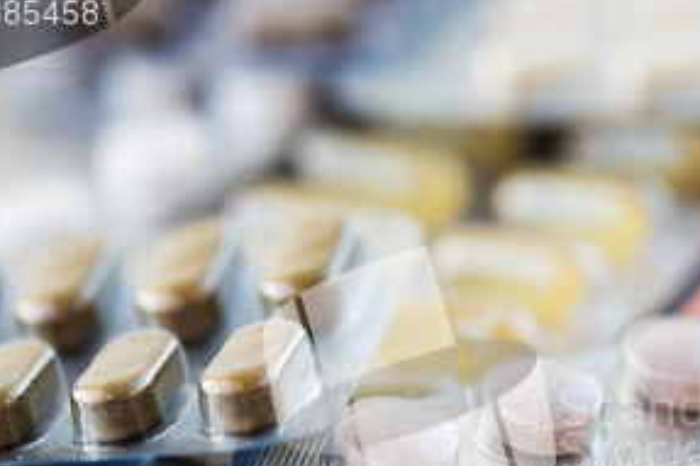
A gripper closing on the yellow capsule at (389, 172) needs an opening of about 0.007 meters.
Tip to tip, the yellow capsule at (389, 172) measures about 0.018 meters.
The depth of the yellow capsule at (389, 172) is 0.194 meters.
